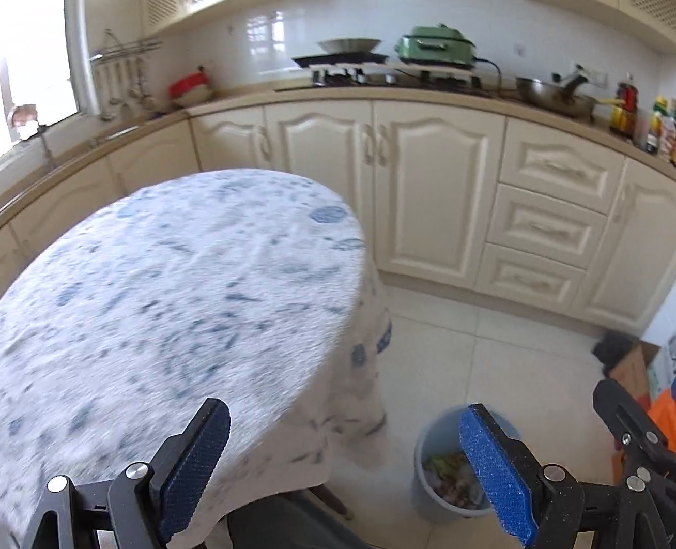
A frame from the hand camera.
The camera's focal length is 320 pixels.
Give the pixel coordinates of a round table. column 161, row 297
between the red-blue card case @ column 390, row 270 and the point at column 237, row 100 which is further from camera I'd need a view that shows the red-blue card case, and this one doesn't.
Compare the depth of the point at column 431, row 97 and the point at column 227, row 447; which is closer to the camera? the point at column 227, row 447
